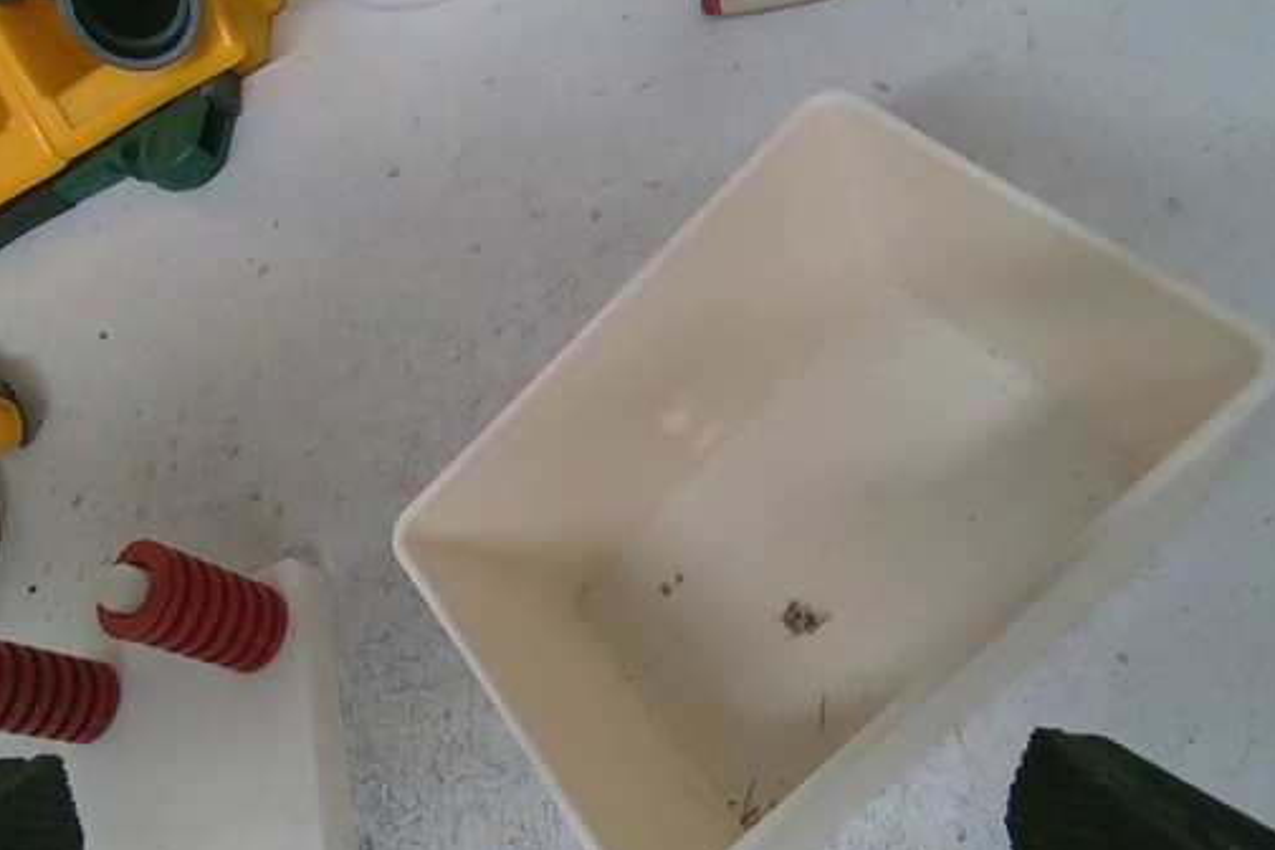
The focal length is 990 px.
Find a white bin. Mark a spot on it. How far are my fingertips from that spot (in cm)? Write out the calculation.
Where the fingertips would meet: pixel (523, 795), depth ≈ 9.6 cm
White bin: pixel (889, 416), depth ≈ 25.4 cm
Ahead = object depth − fingertip depth = 25.4 − 9.6 = 15.8 cm
Right of the fingertips ≈ 9.6 cm
Down from the fingertips ≈ -4.3 cm
Distance = √(ahead² + right² + down²) = √(15.8² + 9.6² + (-4.3)²) = 19.0 cm
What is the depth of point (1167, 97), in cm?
24.6
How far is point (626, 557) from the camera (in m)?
0.28
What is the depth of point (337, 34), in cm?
44.9
